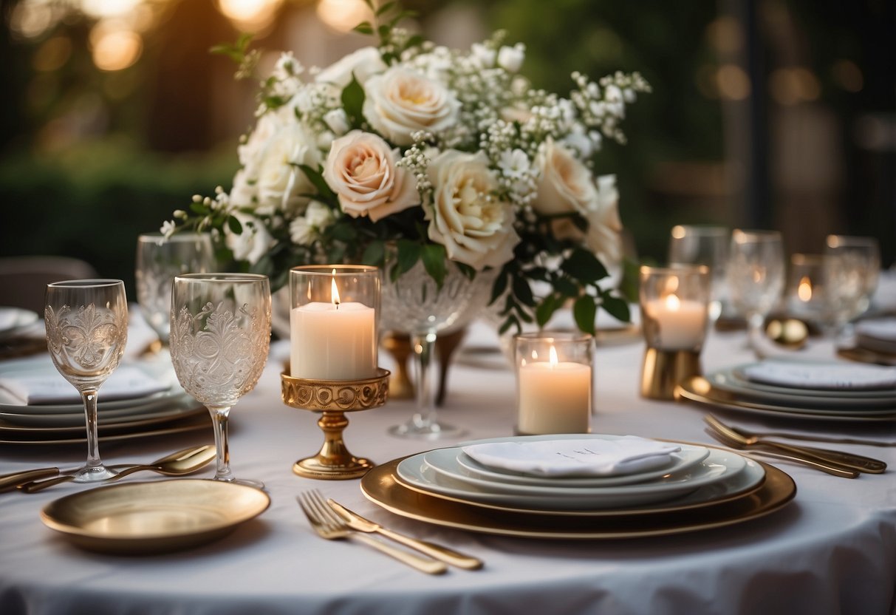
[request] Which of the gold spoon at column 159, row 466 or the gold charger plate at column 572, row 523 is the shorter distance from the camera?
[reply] the gold charger plate
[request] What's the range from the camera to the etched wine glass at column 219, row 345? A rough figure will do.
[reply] about 122 cm
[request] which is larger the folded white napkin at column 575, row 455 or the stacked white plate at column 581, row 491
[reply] the stacked white plate
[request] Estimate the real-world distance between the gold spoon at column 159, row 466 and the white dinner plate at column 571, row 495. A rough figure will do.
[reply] about 38 cm
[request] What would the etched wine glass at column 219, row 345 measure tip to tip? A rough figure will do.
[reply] about 17 cm
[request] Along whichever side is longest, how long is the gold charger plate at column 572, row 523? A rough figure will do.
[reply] about 32 cm
